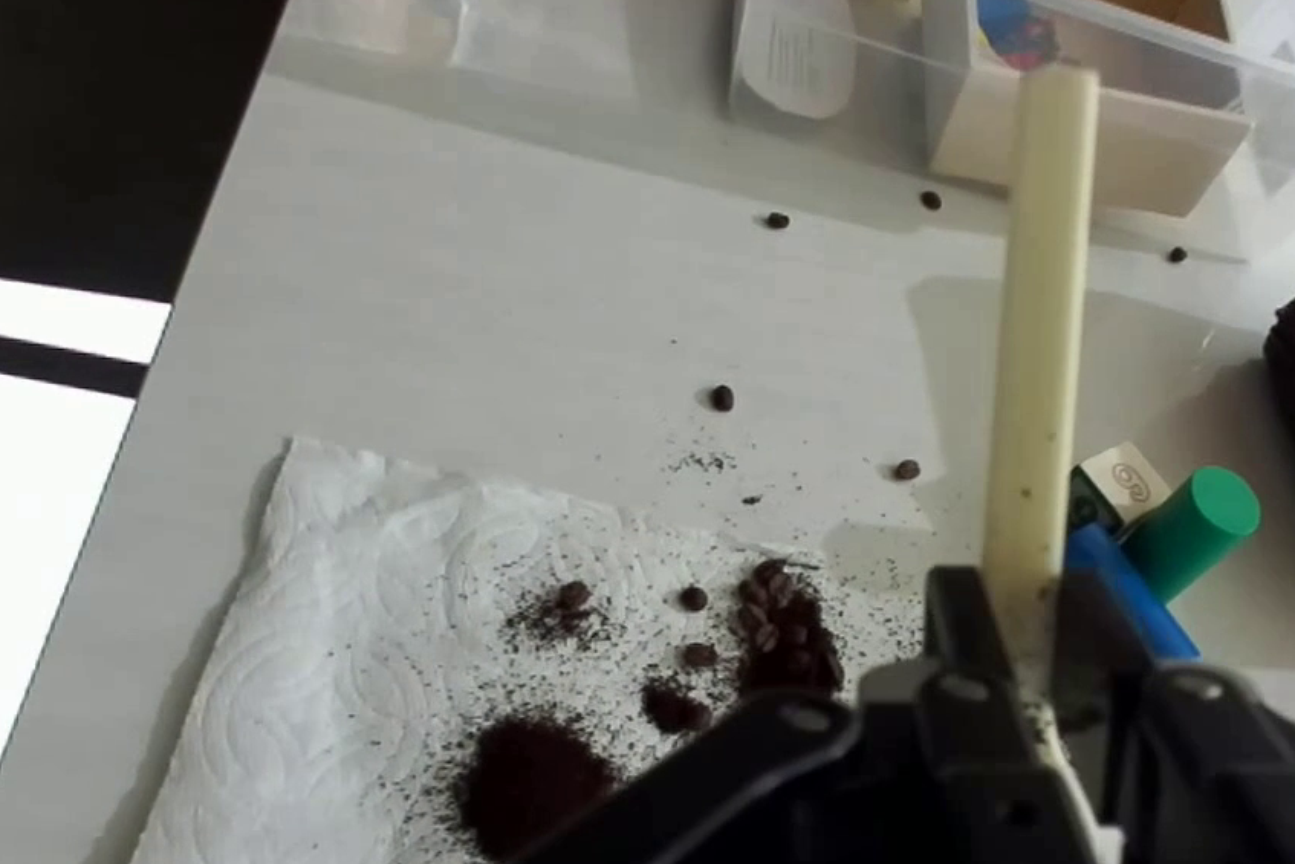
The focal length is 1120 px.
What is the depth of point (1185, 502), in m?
0.388
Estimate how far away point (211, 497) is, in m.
0.336
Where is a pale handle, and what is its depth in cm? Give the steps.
Location: (1041, 334)
Endpoints: (997, 365), (1079, 372)
Size in the image = √((1079 − 997)² + (372 − 365)²) = 82 px
Actual size ≈ 1.2 cm
Distance = focal length × actual size ÷ size in the image = 1120 × 1.2 ÷ 82 = 16.4 cm
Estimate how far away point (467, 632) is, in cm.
33.8
